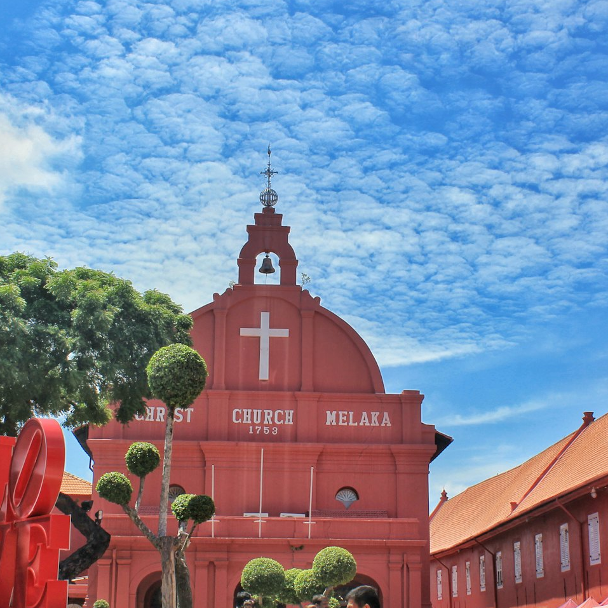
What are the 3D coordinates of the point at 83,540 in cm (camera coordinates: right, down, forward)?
(-793, 853, 3660)

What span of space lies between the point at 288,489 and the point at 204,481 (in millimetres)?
2478

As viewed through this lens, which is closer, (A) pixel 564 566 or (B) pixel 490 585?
(A) pixel 564 566

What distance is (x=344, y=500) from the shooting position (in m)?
30.4

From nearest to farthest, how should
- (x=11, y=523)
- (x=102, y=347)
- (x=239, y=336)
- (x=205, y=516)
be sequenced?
(x=11, y=523) < (x=205, y=516) < (x=102, y=347) < (x=239, y=336)

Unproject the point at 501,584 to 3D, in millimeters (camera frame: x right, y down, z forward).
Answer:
(6618, 9386, 33904)

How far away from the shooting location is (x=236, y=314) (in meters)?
31.8

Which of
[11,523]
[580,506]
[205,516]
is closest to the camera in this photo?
[11,523]

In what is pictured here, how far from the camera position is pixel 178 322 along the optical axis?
17722 millimetres

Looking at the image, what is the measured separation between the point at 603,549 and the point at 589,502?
177cm

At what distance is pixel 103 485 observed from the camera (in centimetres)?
1246

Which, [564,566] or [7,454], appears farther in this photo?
[564,566]

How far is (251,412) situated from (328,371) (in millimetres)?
2725

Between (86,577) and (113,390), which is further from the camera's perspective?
(86,577)

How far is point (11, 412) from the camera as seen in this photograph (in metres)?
19.6

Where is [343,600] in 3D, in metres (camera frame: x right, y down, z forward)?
(0.89, 6.67, 22.79)

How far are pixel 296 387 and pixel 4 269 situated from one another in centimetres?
1266

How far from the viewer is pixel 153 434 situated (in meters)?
30.3

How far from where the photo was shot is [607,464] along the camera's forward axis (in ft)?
83.9

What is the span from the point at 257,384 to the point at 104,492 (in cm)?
1876

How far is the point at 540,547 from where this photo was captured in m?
29.9

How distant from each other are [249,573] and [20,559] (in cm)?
944

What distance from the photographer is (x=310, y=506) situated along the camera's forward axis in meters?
29.5
